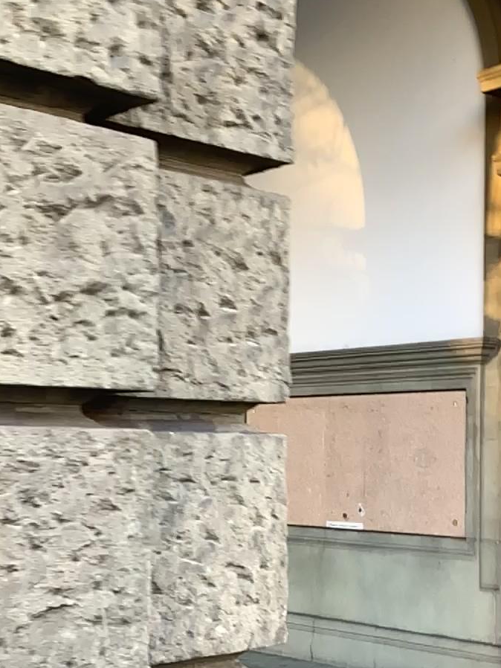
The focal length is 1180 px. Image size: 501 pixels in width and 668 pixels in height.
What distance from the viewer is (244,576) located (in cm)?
239

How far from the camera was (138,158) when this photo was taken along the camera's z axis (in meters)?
2.10

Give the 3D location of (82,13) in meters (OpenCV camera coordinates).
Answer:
(-0.27, -0.53, 2.03)

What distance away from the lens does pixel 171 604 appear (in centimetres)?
215

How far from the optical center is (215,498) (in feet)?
7.68

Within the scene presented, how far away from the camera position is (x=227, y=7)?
2468 millimetres

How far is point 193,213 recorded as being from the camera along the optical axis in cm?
236

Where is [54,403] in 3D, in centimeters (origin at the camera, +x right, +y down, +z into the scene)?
(-34, 12, 211)

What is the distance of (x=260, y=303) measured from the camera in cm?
248

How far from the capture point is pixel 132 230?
6.83 feet

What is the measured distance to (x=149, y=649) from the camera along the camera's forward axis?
2.07 meters
